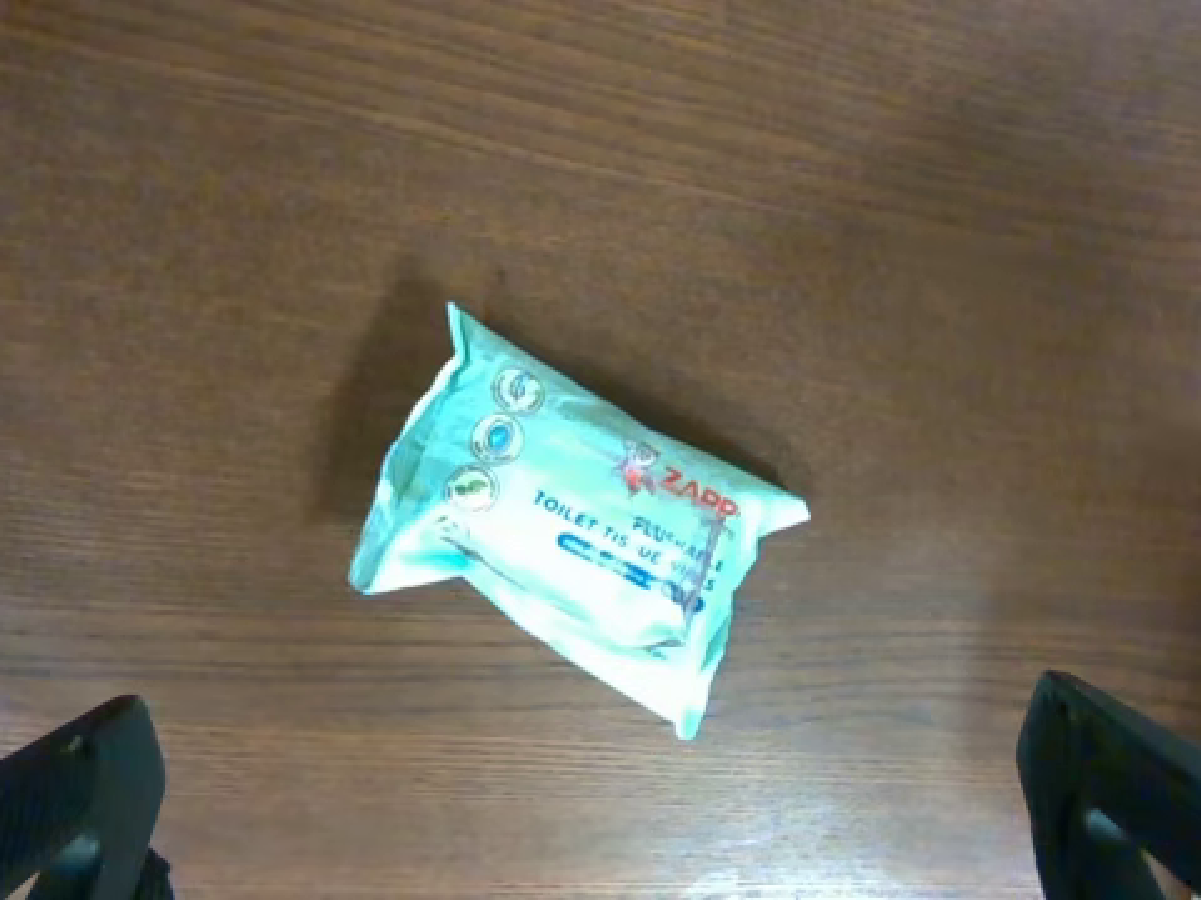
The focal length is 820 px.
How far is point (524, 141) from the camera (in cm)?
23.9
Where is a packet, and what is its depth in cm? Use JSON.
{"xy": [596, 523], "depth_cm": 22.2}
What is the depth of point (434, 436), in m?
0.22
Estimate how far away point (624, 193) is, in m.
0.25
